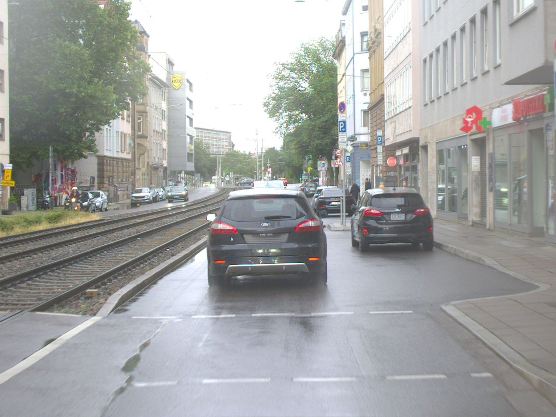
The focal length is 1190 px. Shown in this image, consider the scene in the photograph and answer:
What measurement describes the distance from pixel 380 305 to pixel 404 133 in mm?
44980

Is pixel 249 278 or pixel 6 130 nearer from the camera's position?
pixel 249 278

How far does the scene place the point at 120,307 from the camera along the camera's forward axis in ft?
48.2

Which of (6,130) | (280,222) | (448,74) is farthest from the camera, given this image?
(6,130)

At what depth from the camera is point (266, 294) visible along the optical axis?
1640 cm

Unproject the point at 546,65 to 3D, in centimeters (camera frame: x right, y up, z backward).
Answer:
(485, 256, -2149)

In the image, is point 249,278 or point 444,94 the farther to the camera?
point 444,94

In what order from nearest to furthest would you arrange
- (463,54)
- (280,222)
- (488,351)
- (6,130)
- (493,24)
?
1. (488,351)
2. (280,222)
3. (493,24)
4. (463,54)
5. (6,130)

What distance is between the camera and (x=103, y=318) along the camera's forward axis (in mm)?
13416

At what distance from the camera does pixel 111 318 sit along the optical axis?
13.5 m

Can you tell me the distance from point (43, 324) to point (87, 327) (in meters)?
0.50

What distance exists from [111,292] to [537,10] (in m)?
10.0

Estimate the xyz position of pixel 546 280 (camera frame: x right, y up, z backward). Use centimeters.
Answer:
(390, -104, -1726)

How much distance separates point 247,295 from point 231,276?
52 centimetres

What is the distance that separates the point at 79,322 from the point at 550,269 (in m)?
9.53

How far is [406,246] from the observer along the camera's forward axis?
90.8 ft

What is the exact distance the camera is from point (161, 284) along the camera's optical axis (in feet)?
55.9

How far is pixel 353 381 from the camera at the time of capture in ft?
29.8

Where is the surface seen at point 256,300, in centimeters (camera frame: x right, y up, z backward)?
(-30, -127, -1660)

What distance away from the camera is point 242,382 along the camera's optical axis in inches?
357

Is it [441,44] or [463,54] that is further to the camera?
[441,44]

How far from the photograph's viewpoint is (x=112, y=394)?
28.7 ft

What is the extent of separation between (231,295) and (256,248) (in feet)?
2.52
